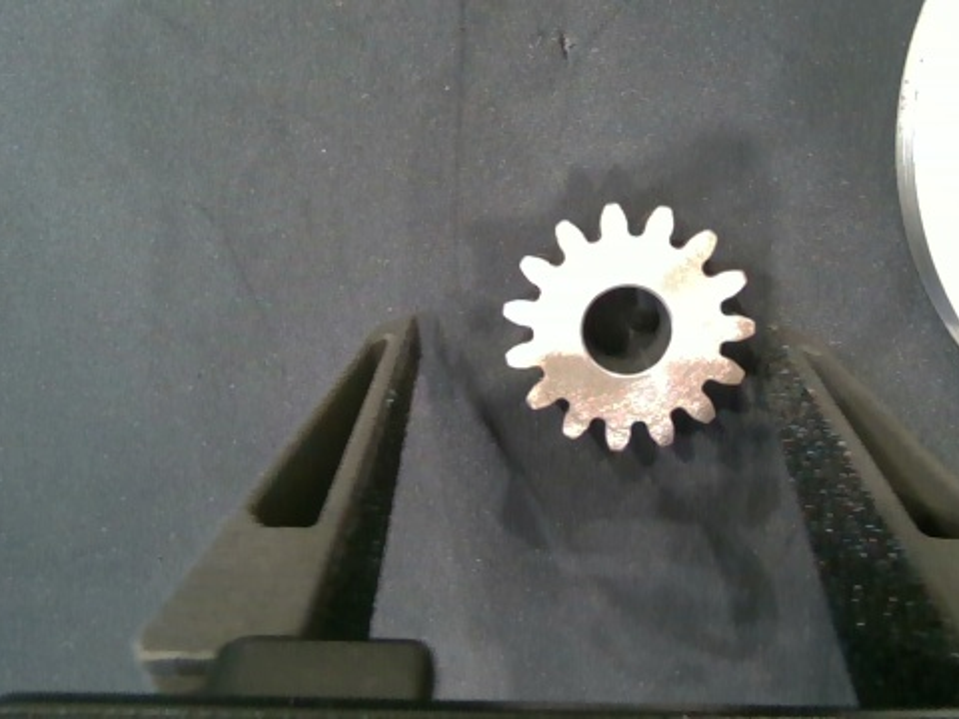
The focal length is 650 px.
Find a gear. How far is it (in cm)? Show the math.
Pixel: (622, 382)
Edge pixels: (613, 204), (640, 422)
Apparent span = sqrt((640 - 613)^2 + (422 - 204)^2) = 220 px
Real span ≈ 3.8 cm
Distance = focal length * real span / apparent span = 650 * 3.8 / 220 = 11.2 cm
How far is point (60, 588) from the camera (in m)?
0.156
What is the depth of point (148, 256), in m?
0.138
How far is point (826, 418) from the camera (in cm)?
9.4
